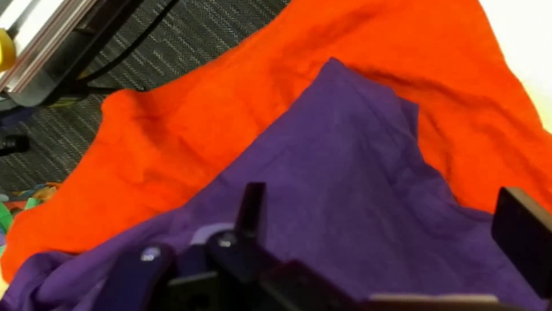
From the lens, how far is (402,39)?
0.808 feet

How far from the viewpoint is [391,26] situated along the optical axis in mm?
249

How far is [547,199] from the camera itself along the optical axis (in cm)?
23.3

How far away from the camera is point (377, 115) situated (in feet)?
0.708

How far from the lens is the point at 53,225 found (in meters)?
0.332

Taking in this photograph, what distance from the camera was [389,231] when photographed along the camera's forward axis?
0.221 m

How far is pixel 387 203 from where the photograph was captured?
0.222m

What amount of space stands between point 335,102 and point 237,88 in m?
0.078

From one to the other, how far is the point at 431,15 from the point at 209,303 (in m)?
0.208

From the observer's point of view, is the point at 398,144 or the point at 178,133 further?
the point at 178,133

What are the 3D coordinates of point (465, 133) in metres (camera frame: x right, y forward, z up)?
(0.113, 0.241, 0.013)

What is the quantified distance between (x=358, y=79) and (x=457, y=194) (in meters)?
0.094

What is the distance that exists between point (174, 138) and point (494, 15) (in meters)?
0.220

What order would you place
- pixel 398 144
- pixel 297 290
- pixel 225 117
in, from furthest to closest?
1. pixel 225 117
2. pixel 398 144
3. pixel 297 290

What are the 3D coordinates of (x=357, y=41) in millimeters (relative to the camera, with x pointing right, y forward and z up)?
(50, 255, 71)

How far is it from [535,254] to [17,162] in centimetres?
173.3

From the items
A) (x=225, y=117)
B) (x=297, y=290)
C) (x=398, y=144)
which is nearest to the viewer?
(x=297, y=290)

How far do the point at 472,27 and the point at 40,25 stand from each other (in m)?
0.270

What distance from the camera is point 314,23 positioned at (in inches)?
10.21

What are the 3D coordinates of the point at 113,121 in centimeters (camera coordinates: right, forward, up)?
(-11.3, 30.2, 2.4)

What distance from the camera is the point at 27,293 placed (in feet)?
1.047

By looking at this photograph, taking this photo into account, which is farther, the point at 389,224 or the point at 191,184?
the point at 191,184

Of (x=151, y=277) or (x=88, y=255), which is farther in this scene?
(x=88, y=255)
